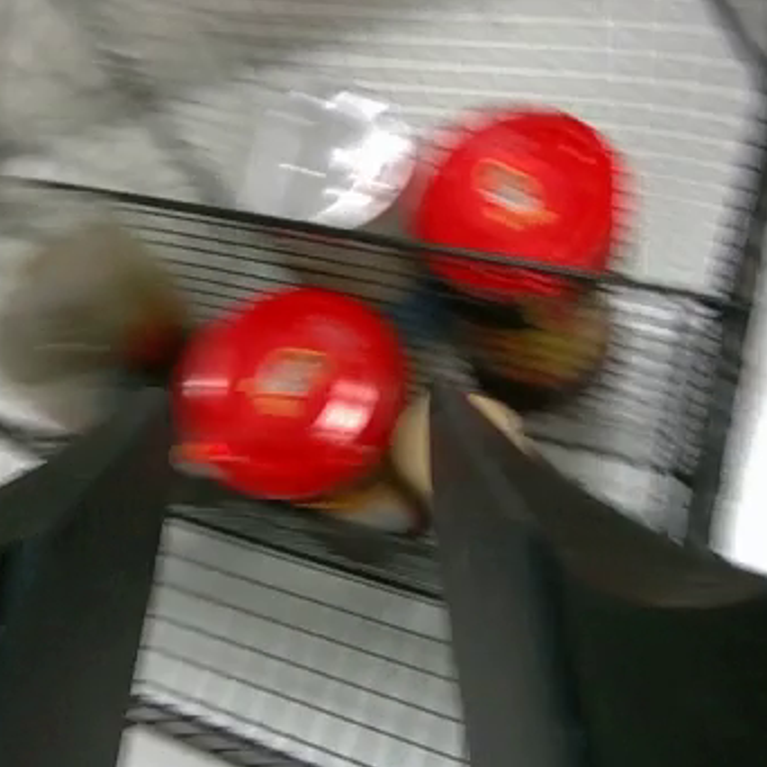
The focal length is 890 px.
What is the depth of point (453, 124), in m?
0.510
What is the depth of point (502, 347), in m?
0.298
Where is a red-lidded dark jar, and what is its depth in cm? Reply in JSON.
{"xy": [293, 383], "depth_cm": 26.2}
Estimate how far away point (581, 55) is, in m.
0.512
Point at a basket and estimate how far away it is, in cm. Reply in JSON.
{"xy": [129, 48], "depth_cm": 55.7}
